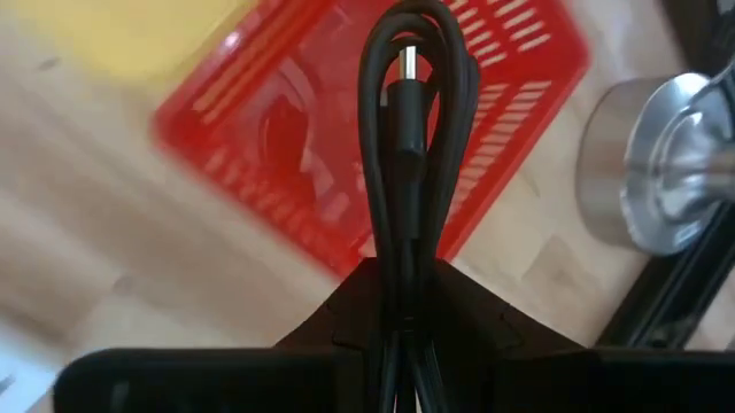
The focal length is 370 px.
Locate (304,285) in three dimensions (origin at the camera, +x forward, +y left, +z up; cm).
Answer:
(19.0, 3.2, -3.9)

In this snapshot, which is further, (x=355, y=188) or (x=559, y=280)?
(x=559, y=280)

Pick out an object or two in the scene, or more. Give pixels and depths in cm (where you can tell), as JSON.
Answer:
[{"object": "red basket", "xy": [287, 137], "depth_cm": 17.3}, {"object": "cord", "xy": [401, 103]}, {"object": "plug", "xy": [404, 69], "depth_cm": 9.6}, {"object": "bundled strands", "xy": [401, 234]}]

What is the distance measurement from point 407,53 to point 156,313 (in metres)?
0.15

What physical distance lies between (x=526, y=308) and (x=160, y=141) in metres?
0.24

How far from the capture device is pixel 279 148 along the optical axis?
0.564 ft

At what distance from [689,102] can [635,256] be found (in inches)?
4.92

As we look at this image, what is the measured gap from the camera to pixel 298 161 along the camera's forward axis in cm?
17.6

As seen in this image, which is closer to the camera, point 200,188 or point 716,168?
point 200,188

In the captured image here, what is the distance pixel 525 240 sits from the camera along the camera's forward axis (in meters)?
0.25

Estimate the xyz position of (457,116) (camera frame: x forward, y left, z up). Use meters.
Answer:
(0.093, -0.022, 0.023)

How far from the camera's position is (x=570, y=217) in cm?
26.4

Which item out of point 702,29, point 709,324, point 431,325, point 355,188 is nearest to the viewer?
point 431,325

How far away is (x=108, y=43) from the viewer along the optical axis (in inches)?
5.62

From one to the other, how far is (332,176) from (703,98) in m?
0.26

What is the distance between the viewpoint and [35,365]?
0.438 ft

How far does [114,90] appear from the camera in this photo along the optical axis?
0.479 ft

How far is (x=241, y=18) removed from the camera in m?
0.16
